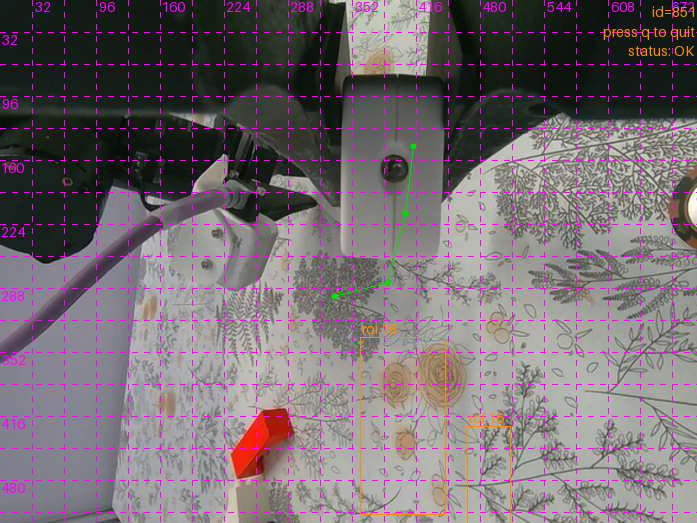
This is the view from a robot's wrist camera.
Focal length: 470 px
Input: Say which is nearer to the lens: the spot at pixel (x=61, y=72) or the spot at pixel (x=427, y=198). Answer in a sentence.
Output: The spot at pixel (x=61, y=72) is closer.
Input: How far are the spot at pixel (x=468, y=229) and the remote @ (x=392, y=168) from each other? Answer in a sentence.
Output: They're about 19.6 cm apart.
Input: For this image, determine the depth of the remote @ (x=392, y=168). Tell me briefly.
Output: Approximately 9.7 cm.
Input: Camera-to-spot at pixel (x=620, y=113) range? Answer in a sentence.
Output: The depth is 3.4 cm.
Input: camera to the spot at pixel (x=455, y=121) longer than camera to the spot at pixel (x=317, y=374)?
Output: No.
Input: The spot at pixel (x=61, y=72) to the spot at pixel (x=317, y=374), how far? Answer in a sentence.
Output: They're about 37.4 cm apart.
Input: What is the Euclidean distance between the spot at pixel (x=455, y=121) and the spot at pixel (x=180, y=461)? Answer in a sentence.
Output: It comes to 64.5 cm.
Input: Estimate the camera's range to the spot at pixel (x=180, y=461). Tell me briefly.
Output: 61.5 cm, roughly.
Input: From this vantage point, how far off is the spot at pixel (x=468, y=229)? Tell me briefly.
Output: 28.2 cm from the camera.
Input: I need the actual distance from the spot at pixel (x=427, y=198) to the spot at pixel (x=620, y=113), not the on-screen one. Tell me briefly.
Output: Close to 6.3 cm.
